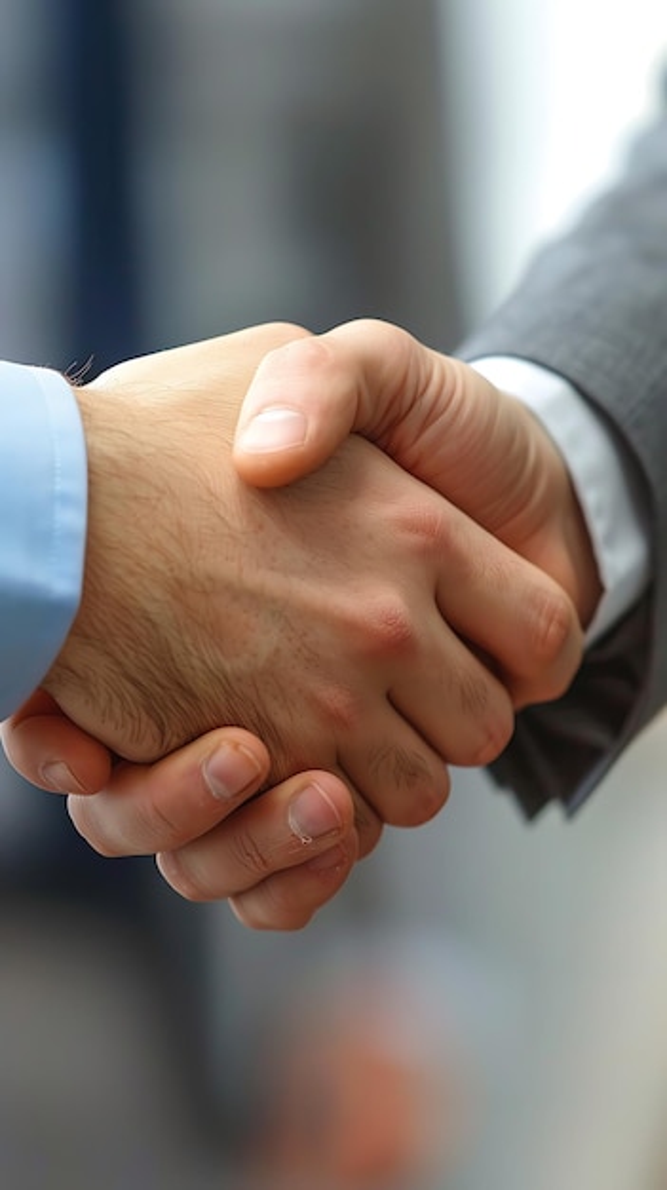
Prompt: Say the depth of the white shirt cuff at pixel (591,481). [centimetres]
Response: approximately 63.5 centimeters

